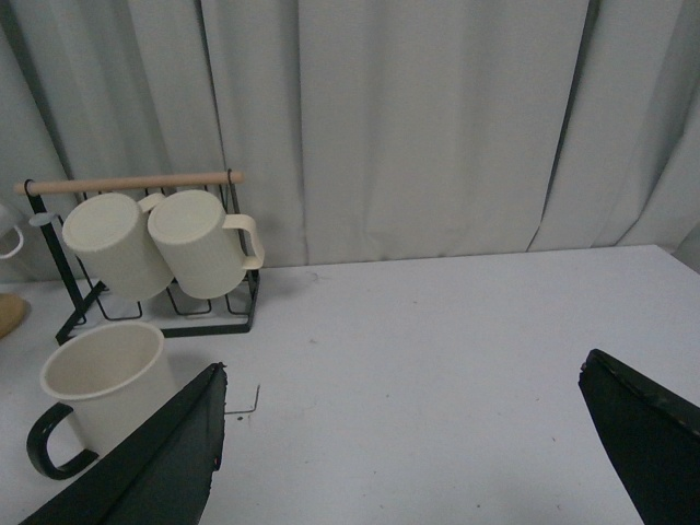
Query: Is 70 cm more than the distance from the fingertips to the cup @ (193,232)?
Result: Yes.
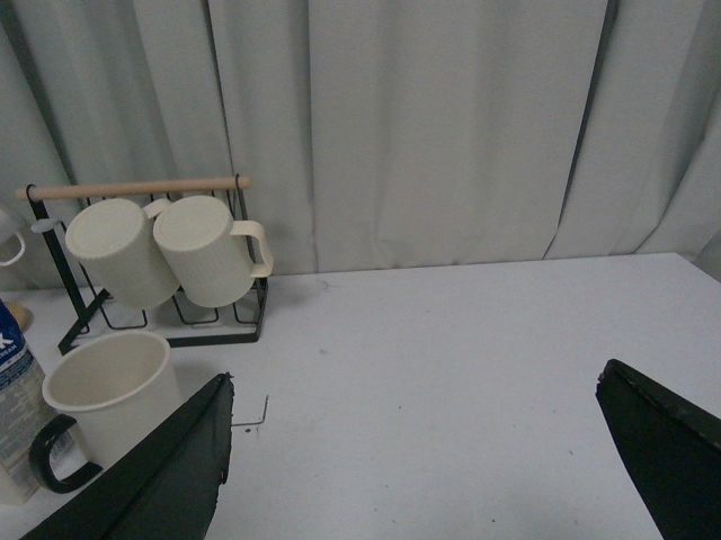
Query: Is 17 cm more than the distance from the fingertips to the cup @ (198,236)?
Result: No.
